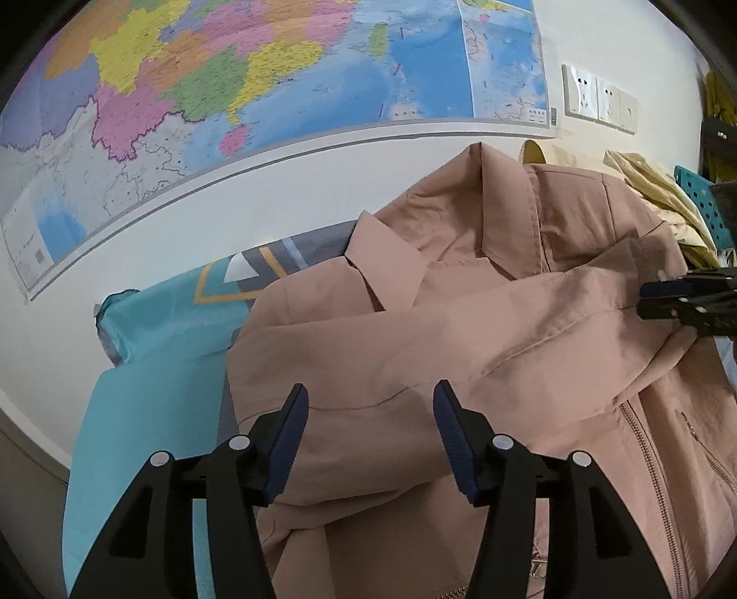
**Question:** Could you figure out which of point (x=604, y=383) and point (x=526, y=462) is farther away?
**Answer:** point (x=604, y=383)

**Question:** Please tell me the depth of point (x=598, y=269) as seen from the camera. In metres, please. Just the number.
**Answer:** 0.190

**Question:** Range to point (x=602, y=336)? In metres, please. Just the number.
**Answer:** 0.151

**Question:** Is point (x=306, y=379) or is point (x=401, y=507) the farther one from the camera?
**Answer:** point (x=306, y=379)

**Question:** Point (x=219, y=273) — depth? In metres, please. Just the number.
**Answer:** 0.304

